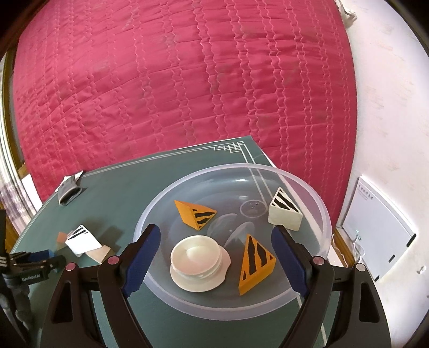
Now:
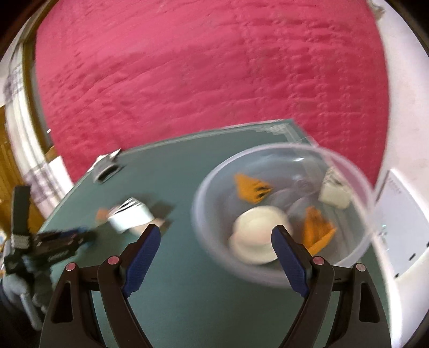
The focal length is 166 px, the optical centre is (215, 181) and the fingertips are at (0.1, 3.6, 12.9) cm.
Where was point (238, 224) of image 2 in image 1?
[174, 253]
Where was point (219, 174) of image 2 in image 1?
[162, 200]
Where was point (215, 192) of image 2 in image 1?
[158, 218]
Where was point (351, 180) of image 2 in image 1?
[305, 199]
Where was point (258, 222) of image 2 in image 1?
[193, 251]
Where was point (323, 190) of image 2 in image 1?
[271, 212]
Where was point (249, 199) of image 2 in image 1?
[191, 225]
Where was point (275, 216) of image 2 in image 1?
[210, 245]
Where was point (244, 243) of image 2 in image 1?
[179, 273]
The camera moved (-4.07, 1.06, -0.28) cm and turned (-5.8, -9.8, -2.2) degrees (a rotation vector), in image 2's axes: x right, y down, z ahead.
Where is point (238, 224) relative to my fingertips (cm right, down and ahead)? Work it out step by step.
Match in image 1: (174, 253)
Lens distortion: too large to triangulate
Depth ≈ 16.9 cm
Right of the camera = (x - centre x) · depth / focal length = (238 - 215) · 16.9 / 166 = 2.3 cm
Down from the camera = (y - centre y) · depth / focal length = (224 - 181) · 16.9 / 166 = 4.4 cm
Offset = (right, down, depth) - fingertips = (2.3, 4.4, 16.9) - (0.1, 3.6, 12.9) = (2.2, 0.8, 4.0) cm
Is that point where the fingertips would close? no
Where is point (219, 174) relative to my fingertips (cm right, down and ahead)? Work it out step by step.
Match in image 1: (162, 200)
Lens distortion: too large to triangulate
Depth ≈ 24.0 cm
Right of the camera = (x - centre x) · depth / focal length = (219 - 215) · 24.0 / 166 = 0.6 cm
Down from the camera = (y - centre y) · depth / focal length = (174 - 181) · 24.0 / 166 = -1.0 cm
Offset = (right, down, depth) - fingertips = (0.6, -1.0, 24.0) - (0.1, 3.6, 12.9) = (0.5, -4.6, 11.1) cm
Is that point where the fingertips would close? no
